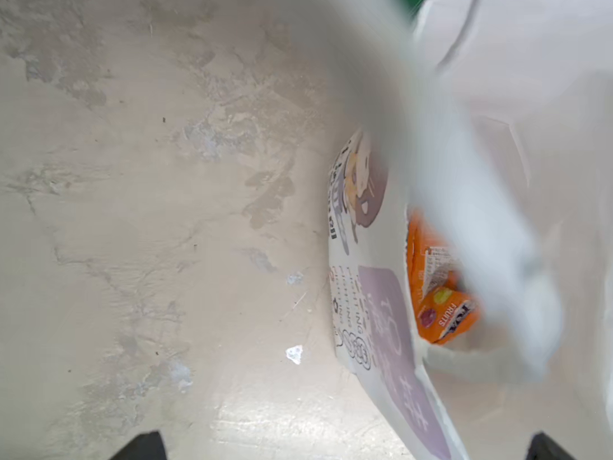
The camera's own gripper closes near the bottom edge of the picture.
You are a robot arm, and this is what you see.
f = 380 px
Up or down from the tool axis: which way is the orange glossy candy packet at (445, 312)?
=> Move the gripper down.
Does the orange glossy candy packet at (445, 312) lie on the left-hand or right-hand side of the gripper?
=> I'd say right.
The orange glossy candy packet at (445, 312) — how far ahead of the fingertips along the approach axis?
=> That'd be 195 millimetres.
